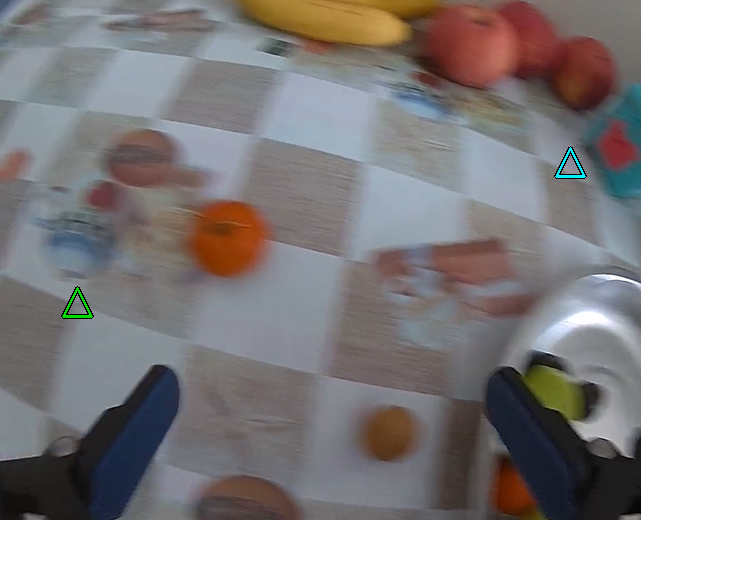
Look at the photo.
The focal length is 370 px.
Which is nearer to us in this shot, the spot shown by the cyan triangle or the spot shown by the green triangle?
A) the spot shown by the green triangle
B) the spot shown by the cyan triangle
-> A) the spot shown by the green triangle
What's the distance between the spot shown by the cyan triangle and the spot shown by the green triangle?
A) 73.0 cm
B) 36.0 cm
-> B) 36.0 cm
